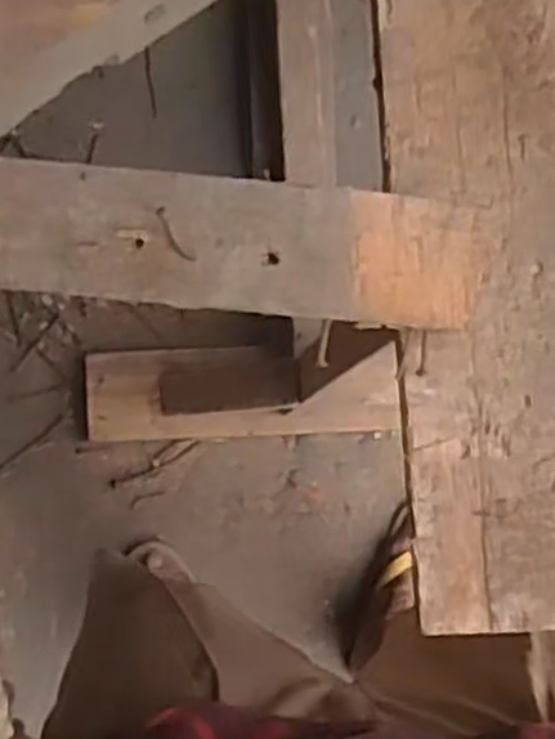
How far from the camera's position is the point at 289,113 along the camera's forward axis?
45.41 inches

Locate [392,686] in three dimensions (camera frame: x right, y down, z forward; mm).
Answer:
(81, 224, 693)

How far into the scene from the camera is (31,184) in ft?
1.411

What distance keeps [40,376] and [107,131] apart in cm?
32.1

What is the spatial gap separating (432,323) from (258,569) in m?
0.865

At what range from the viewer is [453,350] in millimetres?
469

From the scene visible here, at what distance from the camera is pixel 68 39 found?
16.55 inches

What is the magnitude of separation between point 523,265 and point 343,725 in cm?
28.2

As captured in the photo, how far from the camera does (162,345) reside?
1209 millimetres

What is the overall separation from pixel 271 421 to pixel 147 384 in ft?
0.526

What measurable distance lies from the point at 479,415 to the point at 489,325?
0.043 metres

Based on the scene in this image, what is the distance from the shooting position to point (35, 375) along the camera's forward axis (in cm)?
123.2

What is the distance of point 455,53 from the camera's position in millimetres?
474

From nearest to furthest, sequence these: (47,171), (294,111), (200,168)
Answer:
(47,171)
(294,111)
(200,168)

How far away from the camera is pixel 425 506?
46.5cm

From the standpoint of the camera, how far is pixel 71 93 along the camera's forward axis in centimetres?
124.3

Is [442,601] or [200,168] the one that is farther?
[200,168]

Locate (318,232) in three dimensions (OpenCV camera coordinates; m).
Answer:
(0.018, -0.060, 0.431)

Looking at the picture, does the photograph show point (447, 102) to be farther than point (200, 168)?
No

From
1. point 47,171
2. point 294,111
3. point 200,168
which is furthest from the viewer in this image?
point 200,168

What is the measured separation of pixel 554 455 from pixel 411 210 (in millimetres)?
136

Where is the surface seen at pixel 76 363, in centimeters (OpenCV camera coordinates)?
(-25.2, -0.7, 123.9)
